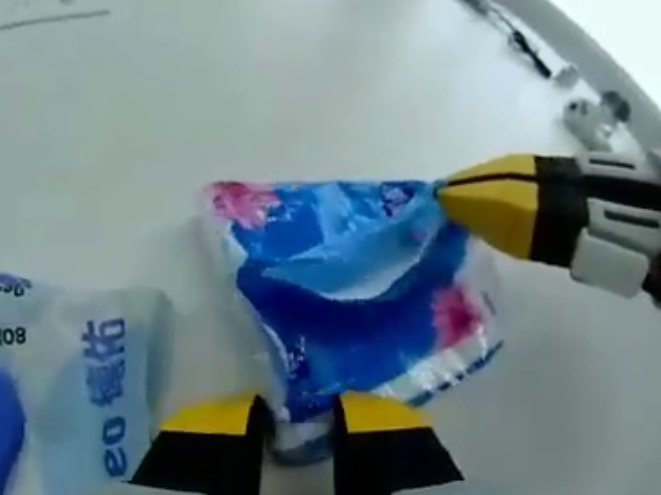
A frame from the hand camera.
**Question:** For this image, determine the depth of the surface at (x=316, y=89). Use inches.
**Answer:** About 9.6 inches from the camera.

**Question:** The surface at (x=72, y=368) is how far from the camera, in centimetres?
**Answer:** About 9.3 centimetres from the camera.

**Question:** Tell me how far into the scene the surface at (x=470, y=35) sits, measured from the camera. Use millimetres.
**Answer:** 562 millimetres from the camera.

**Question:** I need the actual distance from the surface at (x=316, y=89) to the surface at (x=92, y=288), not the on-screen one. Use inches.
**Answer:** Best guess: 7.5 inches.

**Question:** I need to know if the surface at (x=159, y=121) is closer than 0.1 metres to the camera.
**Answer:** no

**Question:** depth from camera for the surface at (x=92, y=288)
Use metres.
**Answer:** Around 0.116 metres.

